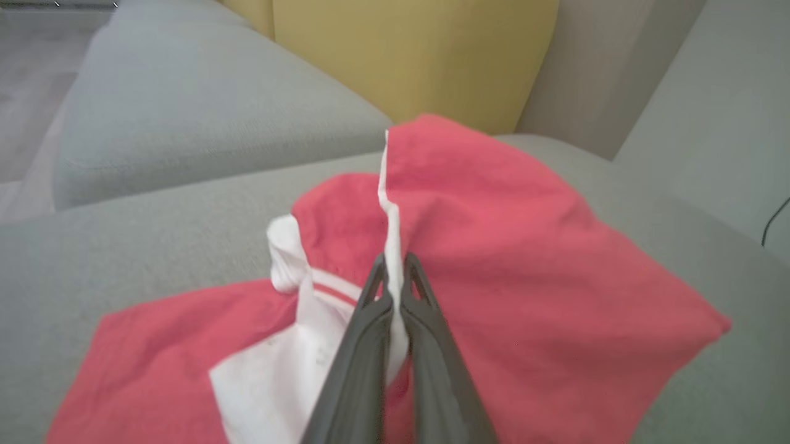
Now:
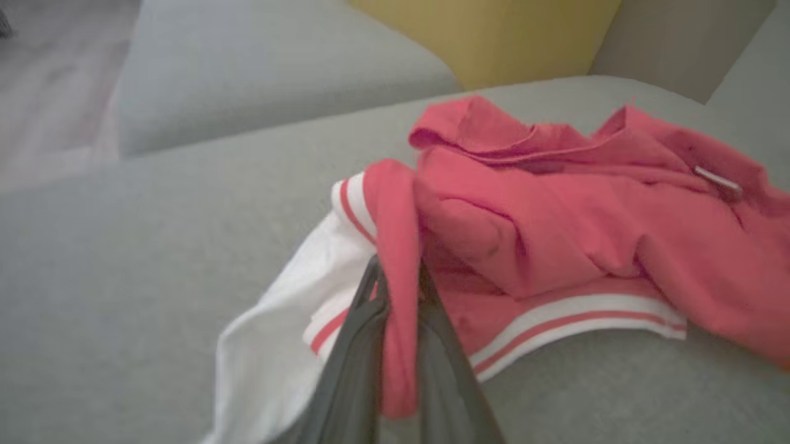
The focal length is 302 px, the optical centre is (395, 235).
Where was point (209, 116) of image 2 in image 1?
[152, 164]
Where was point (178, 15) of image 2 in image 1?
[129, 60]
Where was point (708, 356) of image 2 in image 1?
hidden
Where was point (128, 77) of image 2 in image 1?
[69, 122]
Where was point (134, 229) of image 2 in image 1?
[62, 290]
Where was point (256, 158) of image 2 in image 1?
[194, 215]
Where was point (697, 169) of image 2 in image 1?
hidden
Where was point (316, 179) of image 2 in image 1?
[252, 237]
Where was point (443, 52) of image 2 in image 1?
[389, 107]
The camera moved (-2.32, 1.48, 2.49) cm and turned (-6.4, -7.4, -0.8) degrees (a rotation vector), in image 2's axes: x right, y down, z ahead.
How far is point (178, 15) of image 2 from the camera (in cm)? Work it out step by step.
Match in image 1: (129, 60)
Lens distortion: too large to triangulate
Estimated depth ≈ 60.4 cm
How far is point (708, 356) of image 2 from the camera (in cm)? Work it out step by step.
Match in image 1: hidden, so can't triangulate
Estimated depth ≈ 15.4 cm
